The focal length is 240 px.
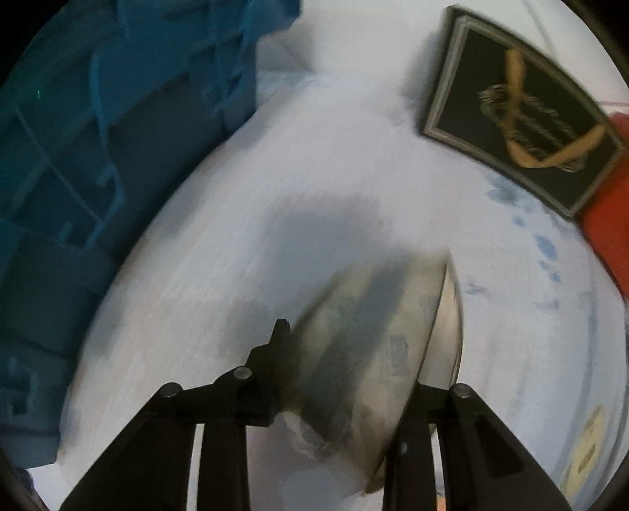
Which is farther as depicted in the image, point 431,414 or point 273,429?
point 273,429

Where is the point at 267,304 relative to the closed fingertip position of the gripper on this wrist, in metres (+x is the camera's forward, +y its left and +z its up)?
(0.014, 0.028, 0.011)

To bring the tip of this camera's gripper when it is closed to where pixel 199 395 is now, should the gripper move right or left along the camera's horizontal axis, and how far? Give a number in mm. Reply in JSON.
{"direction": "left", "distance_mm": 40}

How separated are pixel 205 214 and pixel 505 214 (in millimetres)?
282

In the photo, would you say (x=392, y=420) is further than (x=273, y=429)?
No

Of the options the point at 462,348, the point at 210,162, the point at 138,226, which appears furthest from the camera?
the point at 210,162

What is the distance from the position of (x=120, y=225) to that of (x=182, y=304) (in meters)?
0.080

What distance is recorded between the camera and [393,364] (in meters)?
0.078

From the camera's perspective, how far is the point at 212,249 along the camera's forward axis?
16.0cm

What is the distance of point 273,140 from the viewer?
0.706 feet

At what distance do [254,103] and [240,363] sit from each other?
27.3cm

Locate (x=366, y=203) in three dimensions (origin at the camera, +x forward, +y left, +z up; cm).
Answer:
(18.1, -4.1, 4.9)

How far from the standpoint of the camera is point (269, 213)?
0.573 ft

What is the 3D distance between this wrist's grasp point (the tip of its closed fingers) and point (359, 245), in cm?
6.7

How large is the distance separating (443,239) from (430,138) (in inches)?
5.68

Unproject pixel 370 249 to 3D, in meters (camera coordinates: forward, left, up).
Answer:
(0.163, -0.039, 0.011)

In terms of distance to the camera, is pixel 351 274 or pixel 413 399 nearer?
pixel 413 399

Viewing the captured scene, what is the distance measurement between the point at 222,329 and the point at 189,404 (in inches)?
2.93

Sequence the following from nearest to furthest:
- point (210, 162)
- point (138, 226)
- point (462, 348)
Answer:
point (462, 348) → point (138, 226) → point (210, 162)

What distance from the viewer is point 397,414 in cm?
6.3

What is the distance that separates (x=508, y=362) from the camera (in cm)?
12.5

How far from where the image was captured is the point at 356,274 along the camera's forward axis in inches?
5.90

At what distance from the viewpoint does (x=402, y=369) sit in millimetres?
76

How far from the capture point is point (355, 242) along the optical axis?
0.165 m

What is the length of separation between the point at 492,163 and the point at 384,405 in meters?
0.286

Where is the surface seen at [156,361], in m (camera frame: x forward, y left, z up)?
(0.125, 0.103, -0.063)

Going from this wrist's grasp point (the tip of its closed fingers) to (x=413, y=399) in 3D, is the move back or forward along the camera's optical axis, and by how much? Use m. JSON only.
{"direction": "back", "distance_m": 0.063}
